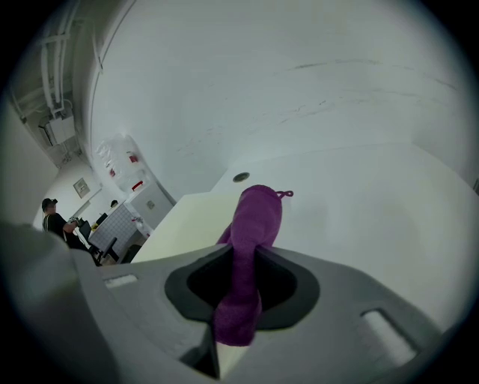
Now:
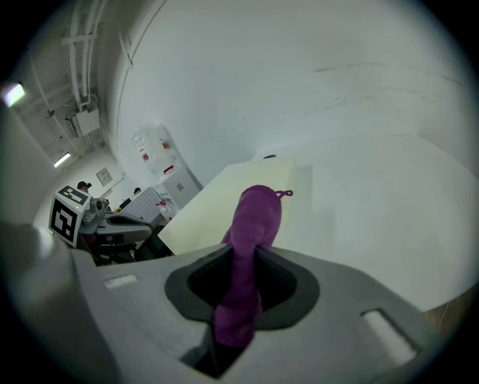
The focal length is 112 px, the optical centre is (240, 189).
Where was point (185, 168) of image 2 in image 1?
[155, 183]
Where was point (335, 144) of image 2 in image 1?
[322, 159]
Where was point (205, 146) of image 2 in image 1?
[173, 160]
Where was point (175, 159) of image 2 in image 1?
[145, 173]
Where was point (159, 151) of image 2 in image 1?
[127, 165]
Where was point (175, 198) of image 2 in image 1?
[145, 218]
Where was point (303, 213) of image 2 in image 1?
hidden
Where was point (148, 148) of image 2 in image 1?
[114, 162]
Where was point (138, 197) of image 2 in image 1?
[113, 213]
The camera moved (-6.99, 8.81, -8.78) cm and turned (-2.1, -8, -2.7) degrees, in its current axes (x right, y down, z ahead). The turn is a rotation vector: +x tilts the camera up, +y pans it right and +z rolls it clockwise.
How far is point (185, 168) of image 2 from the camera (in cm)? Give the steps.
Match in image 1: (155, 183)
Lens distortion: too large to triangulate
Depth ~ 104.0 cm
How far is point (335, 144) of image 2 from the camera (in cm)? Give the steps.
Match in image 1: (322, 159)
Lens distortion: too large to triangulate
Depth ~ 36.9 cm
